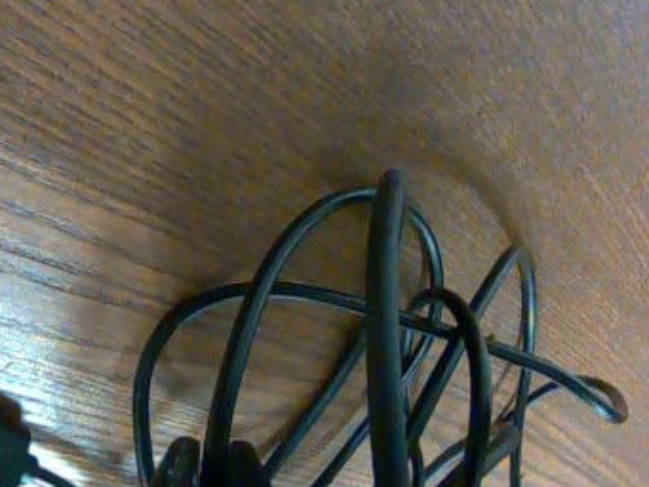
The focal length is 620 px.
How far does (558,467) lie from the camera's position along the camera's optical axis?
0.316 m

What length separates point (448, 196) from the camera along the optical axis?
16.4 cm

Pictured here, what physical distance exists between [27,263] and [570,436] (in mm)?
275

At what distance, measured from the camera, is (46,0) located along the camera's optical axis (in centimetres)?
8.6

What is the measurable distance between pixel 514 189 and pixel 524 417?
110 mm

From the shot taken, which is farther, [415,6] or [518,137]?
[518,137]

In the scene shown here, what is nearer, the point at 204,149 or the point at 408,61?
the point at 204,149

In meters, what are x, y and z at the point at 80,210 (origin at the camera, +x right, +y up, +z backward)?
(-0.043, 0.006, -0.104)

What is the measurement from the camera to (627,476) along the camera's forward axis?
15.58 inches

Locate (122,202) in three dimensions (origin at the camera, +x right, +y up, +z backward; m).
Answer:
(-0.037, 0.007, -0.108)

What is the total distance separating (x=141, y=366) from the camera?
126 millimetres

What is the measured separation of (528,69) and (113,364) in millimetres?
120

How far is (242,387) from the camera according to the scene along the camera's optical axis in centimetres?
15.2

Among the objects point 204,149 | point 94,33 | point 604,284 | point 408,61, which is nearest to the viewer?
point 94,33

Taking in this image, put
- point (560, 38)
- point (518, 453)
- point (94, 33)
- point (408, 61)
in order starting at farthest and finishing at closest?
1. point (518, 453)
2. point (560, 38)
3. point (408, 61)
4. point (94, 33)

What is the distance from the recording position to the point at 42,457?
124 millimetres

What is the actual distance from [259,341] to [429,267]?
0.173 feet

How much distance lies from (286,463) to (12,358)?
0.312 feet

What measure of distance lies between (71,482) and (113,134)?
0.269ft

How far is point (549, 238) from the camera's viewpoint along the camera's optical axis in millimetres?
205

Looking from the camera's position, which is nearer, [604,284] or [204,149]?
[204,149]

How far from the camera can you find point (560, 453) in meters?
0.309

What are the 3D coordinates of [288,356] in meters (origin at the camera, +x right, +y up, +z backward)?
(-0.010, -0.029, -0.157)
